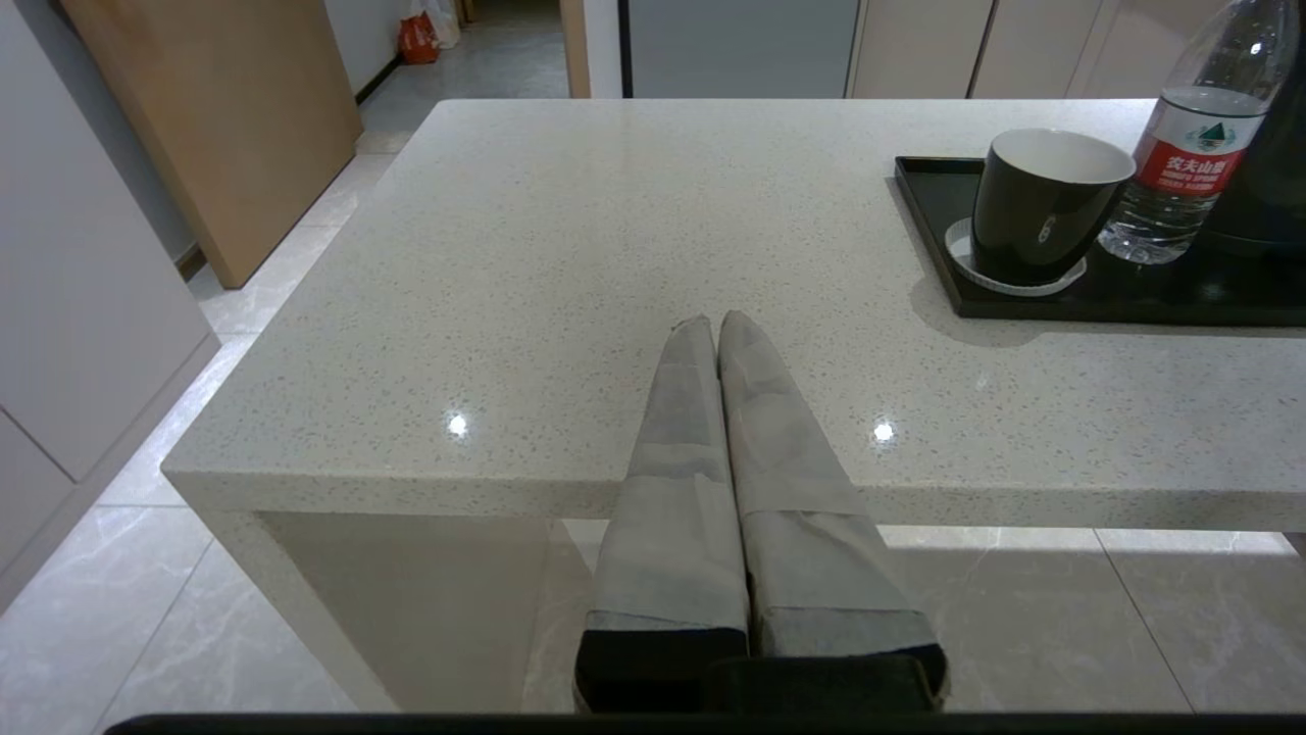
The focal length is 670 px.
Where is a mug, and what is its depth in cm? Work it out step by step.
Pixel: (1040, 203)
Opposite edges: (1024, 284), (1070, 132)
Apparent span = √((1070 − 1024)² + (284 − 132)²) = 159 px
Real span ≈ 11.4 cm
Distance = focal length × real span / apparent span = 670 × 11.4 / 159 = 48.0 cm
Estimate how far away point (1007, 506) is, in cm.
37.8
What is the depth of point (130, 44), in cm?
147.5
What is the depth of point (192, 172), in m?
1.66
